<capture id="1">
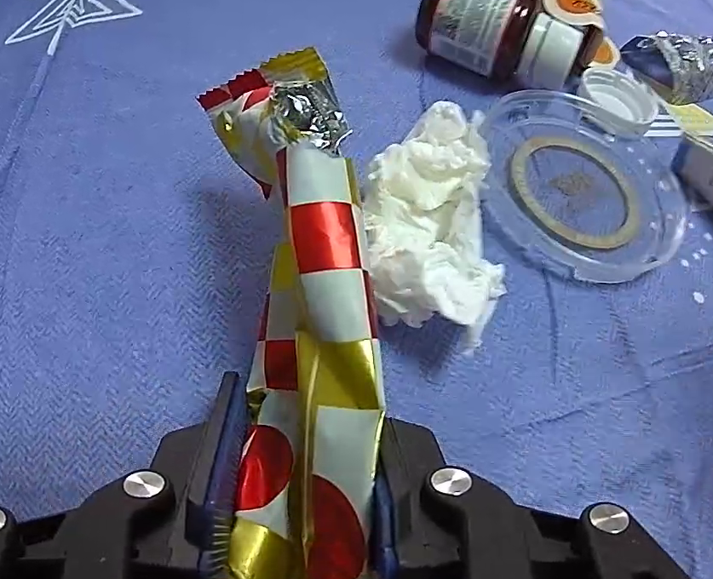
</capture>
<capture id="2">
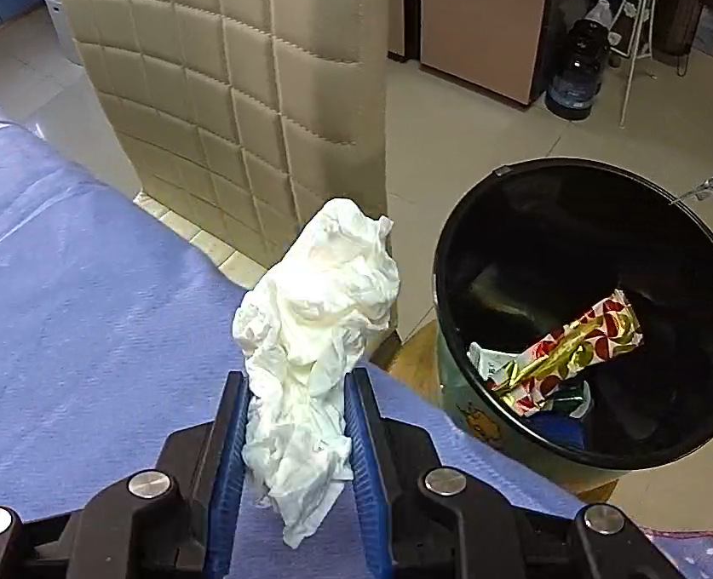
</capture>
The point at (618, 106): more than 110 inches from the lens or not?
No

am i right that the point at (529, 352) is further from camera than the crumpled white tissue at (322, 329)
Yes

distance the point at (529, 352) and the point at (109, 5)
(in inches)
19.3 inches

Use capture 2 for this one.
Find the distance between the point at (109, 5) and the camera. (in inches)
15.8 inches

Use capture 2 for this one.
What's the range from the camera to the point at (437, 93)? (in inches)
59.4 inches

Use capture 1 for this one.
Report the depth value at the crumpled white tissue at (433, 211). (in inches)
6.1 inches

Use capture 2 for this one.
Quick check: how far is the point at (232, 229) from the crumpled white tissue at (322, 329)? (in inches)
19.2 inches

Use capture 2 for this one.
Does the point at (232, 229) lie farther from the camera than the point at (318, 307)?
Yes

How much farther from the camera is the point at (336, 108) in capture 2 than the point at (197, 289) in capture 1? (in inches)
6.7 inches

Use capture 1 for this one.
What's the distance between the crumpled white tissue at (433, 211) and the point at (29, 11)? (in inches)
10.8 inches

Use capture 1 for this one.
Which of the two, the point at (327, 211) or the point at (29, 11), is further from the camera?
The point at (29, 11)

